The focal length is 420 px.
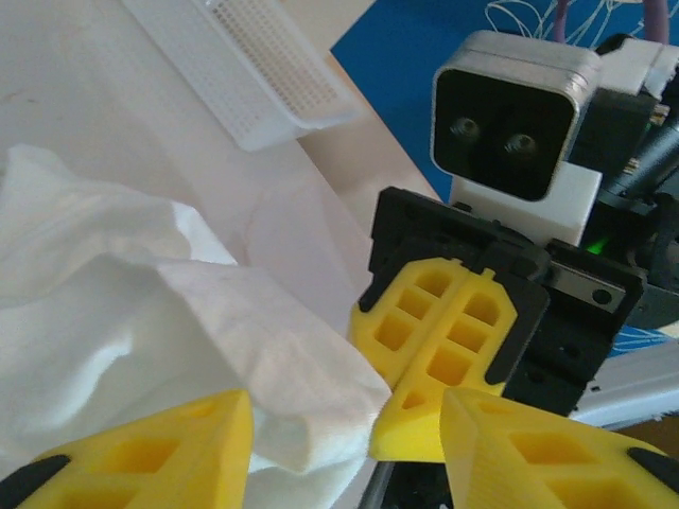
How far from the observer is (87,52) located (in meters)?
0.452

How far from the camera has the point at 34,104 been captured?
36.7 cm

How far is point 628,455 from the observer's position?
0.062 metres

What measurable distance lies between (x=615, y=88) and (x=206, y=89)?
53.1 centimetres

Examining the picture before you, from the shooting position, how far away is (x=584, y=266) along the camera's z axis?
153 mm

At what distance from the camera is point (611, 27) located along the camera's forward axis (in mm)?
558

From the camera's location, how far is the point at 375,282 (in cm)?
14.2

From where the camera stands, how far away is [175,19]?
1.680ft

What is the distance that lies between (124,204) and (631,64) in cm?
32.3

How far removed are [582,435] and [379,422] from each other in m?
0.055

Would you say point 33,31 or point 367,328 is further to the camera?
point 33,31

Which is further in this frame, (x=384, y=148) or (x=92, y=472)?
(x=384, y=148)

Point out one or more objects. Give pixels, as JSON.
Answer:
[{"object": "t-shirt", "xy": [244, 350]}]

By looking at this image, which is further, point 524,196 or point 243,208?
point 243,208

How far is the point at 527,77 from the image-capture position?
11.3 cm

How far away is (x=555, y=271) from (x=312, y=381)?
100 millimetres

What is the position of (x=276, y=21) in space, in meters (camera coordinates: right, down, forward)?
(-0.107, -0.390, 0.695)

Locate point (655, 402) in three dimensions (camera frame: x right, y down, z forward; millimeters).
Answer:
(284, 134, 372)
